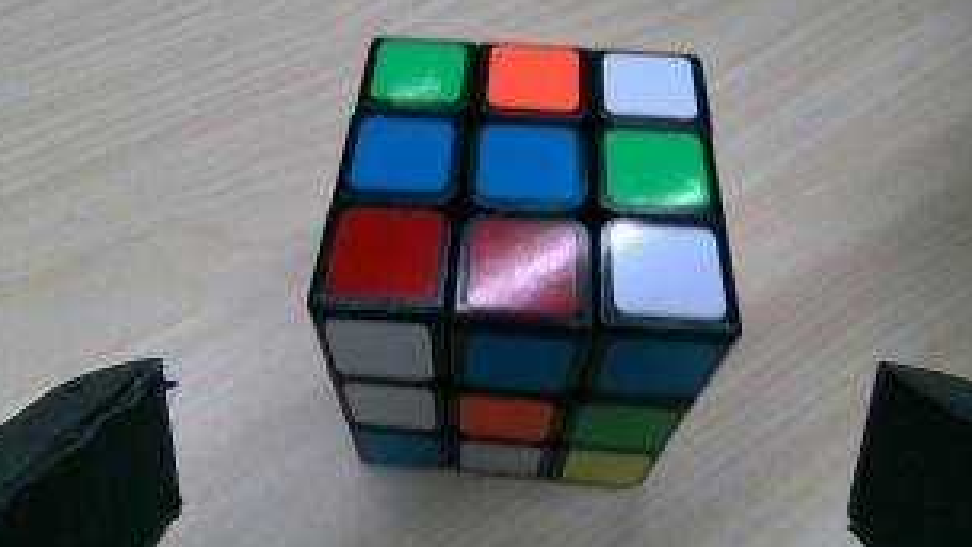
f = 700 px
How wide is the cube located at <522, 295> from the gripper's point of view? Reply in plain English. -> I'd estimate 55 mm.
